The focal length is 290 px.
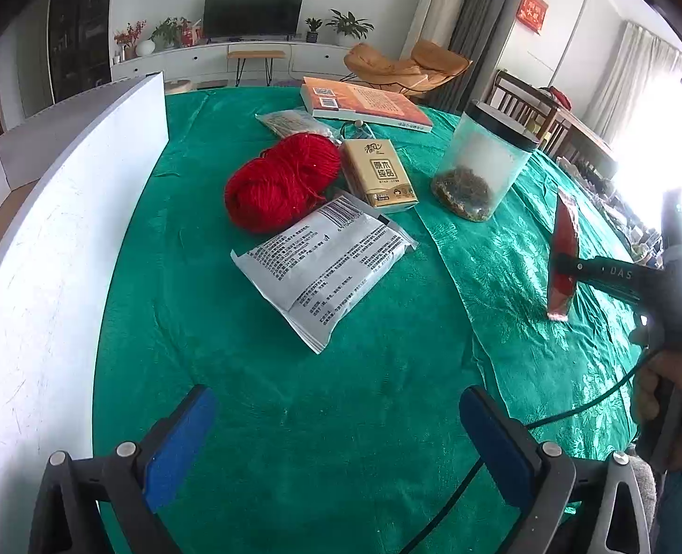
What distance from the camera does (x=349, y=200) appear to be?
235 millimetres

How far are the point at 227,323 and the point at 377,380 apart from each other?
9.8 centimetres

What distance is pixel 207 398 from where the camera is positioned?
9.7 cm

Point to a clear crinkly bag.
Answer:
(296, 122)

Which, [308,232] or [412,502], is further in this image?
[308,232]

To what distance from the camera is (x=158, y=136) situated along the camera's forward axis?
0.841 feet

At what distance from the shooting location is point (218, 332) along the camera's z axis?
0.529ft

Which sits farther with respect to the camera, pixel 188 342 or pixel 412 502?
pixel 188 342

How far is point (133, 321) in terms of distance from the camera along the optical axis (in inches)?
5.95

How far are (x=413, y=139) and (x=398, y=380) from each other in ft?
1.24

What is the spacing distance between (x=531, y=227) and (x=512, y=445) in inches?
13.99

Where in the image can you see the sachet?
(565,244)

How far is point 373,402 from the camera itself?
15.4 cm

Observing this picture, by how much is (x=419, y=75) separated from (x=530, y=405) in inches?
76.94

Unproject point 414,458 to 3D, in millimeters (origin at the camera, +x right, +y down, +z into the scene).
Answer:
(42, 102, 136)

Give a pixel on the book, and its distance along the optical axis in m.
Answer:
(366, 104), 0.410 m

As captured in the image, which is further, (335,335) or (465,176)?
(465,176)

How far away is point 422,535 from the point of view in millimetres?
106

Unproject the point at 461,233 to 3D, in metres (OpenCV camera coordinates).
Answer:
(0.122, -0.046, 0.275)

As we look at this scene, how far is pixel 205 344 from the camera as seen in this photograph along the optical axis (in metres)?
0.15
